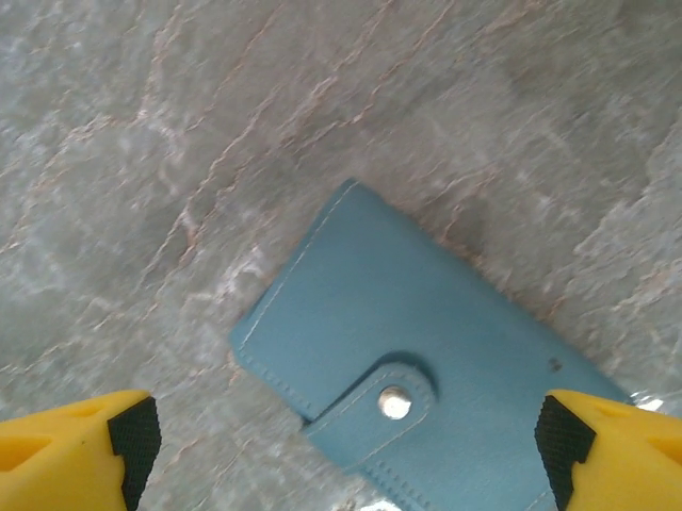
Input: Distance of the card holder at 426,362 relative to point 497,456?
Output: 1.4 inches
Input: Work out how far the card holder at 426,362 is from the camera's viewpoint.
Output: 5.0 inches
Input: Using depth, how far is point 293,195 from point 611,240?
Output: 4.2 inches
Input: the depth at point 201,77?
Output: 6.2 inches
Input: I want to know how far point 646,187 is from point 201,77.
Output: 6.2 inches
